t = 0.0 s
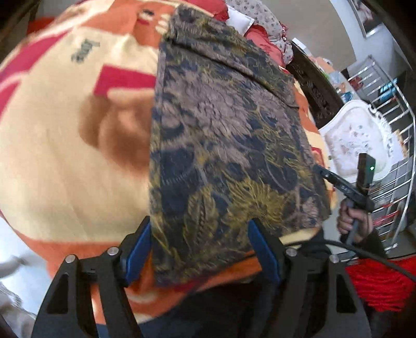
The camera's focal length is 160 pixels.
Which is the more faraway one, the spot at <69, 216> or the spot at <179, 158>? The spot at <179, 158> is more distant.
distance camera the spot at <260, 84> 0.327 meters, roughly.
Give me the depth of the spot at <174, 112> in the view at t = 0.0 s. 0.148 meters from the camera.
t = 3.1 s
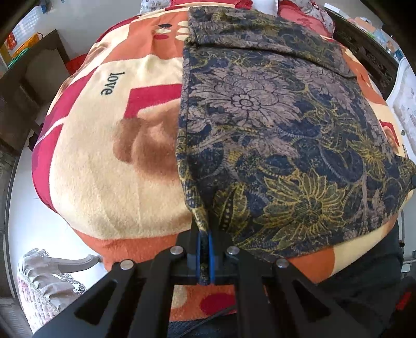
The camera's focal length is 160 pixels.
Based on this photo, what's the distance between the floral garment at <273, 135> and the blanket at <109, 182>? Just about 0.165 meters.
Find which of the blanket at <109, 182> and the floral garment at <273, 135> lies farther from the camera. The floral garment, it's more distant.
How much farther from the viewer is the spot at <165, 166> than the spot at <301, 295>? 0.093 meters farther.
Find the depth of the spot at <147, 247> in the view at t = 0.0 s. Depth: 0.090 meters.
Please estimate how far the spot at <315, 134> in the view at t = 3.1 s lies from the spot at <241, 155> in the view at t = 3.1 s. 0.105 meters
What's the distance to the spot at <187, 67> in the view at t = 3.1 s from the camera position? It's 0.182 meters away.
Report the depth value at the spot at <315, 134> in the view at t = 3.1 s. 0.149 meters.
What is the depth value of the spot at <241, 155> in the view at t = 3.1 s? Maybe 0.139 meters.
